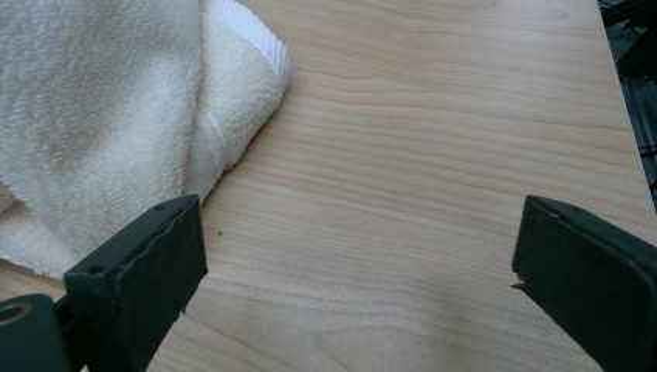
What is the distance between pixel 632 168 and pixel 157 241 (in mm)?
185

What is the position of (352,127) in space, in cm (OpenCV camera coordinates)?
(1.2, -2.7, 15.9)

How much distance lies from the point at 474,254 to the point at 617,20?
50.10 inches

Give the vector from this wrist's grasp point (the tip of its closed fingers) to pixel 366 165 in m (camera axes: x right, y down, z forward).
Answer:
(0.008, -0.016, 0.035)

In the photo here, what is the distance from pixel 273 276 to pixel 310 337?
2.4cm

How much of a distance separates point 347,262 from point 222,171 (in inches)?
2.56

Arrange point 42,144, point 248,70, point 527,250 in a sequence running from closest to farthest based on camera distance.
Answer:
point 527,250 < point 42,144 < point 248,70

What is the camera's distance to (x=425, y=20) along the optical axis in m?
0.206

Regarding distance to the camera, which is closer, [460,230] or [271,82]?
[460,230]

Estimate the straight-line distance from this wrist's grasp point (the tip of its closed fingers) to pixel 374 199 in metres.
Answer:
0.028

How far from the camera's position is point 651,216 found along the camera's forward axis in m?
0.132

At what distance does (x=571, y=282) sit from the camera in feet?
0.224

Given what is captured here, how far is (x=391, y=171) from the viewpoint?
146 mm

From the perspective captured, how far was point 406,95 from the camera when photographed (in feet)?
0.559

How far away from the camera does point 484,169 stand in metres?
0.145

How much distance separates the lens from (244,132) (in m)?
0.144

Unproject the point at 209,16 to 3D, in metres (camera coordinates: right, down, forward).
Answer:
(-0.055, -0.079, 0.156)

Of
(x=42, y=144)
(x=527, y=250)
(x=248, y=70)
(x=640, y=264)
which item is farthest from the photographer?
(x=248, y=70)

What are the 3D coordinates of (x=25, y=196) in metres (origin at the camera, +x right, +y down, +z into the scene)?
(-0.100, 0.003, 0.111)

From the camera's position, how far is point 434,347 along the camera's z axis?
10.8cm

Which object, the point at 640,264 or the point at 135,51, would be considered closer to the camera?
the point at 640,264

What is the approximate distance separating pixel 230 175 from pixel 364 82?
0.085m

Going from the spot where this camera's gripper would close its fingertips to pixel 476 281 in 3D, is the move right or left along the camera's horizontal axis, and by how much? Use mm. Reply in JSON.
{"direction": "right", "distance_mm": 44}

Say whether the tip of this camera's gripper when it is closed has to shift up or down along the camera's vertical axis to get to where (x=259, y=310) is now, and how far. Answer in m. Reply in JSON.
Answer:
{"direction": "down", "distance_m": 0.036}

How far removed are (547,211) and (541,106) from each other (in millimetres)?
118

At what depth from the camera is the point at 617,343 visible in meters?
0.059

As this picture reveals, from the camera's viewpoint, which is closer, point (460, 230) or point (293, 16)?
point (460, 230)
